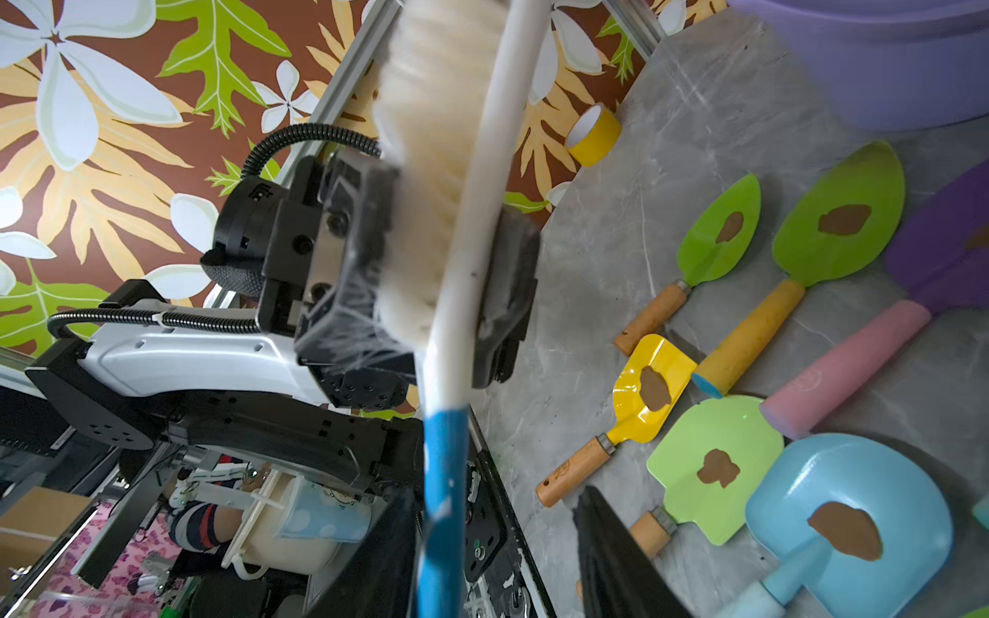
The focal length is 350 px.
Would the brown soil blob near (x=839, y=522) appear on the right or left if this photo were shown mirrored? left
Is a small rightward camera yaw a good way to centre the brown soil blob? yes
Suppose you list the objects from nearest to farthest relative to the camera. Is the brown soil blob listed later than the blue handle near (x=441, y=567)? yes
